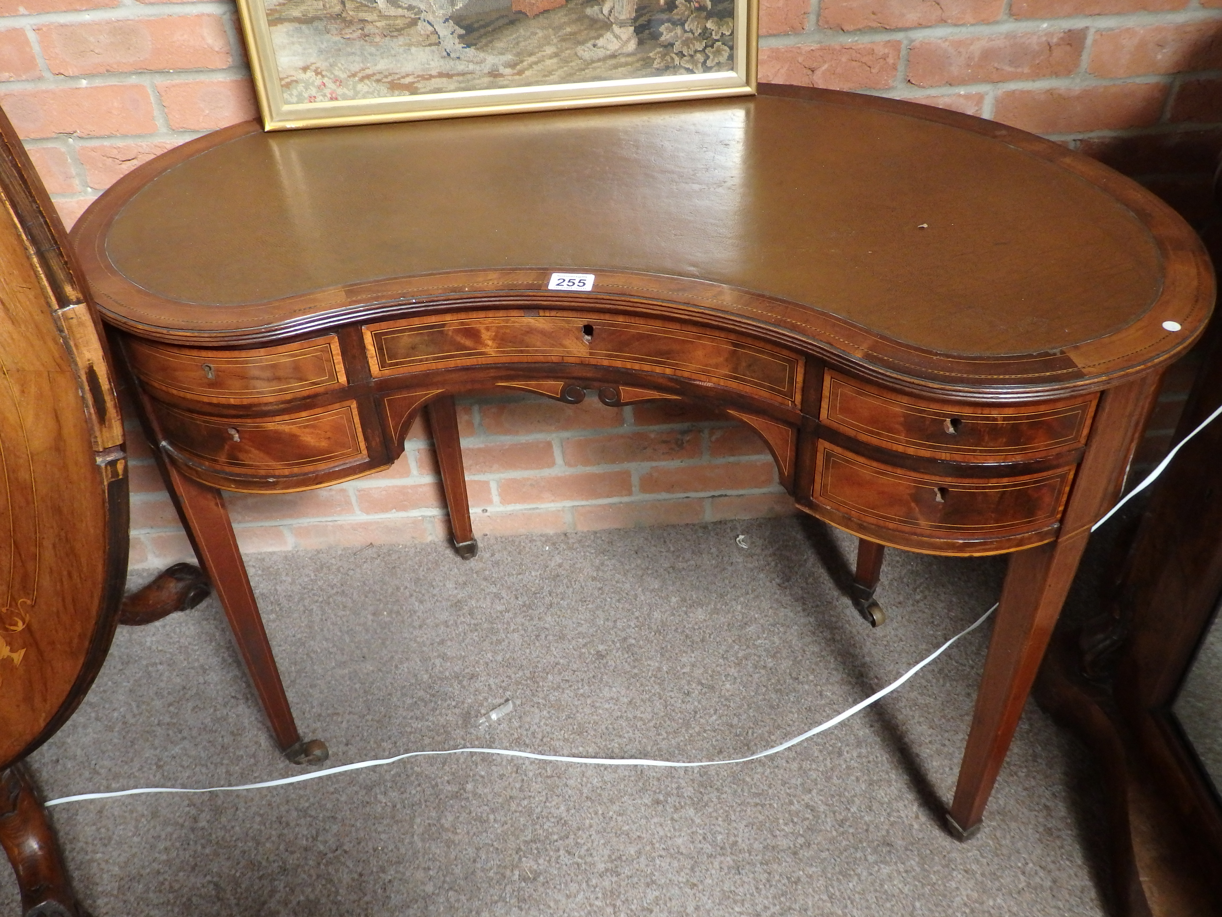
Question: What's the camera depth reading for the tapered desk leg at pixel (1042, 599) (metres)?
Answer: 1.58

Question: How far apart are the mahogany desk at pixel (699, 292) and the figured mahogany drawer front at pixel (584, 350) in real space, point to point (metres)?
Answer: 0.16

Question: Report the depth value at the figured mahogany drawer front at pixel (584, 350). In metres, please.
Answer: 1.59

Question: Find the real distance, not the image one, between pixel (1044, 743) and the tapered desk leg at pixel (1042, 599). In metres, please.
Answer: 0.49

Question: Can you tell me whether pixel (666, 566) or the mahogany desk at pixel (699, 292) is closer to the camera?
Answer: mahogany desk at pixel (699, 292)

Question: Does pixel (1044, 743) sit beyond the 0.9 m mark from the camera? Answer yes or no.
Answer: yes

